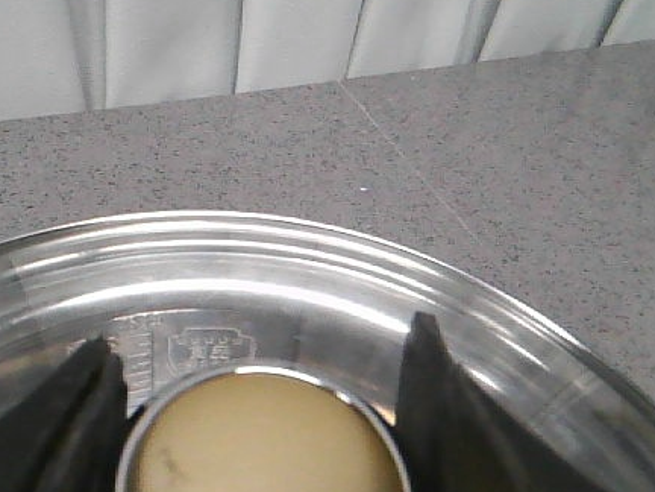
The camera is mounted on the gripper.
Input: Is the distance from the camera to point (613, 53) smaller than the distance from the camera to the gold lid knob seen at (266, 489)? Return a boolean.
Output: False
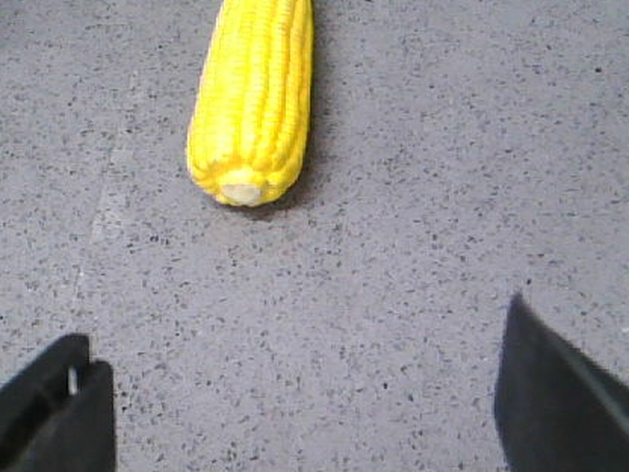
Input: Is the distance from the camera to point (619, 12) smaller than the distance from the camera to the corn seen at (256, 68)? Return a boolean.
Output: False
